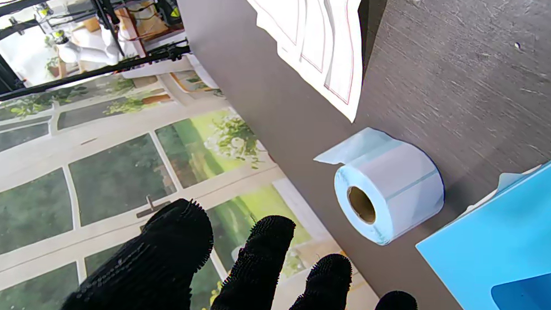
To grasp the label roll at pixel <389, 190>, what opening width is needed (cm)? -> 9.9 centimetres
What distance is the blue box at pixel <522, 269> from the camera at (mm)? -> 169 millimetres
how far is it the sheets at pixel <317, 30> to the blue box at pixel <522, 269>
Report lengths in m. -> 0.286 metres
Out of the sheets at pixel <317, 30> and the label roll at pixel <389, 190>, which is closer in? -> the label roll
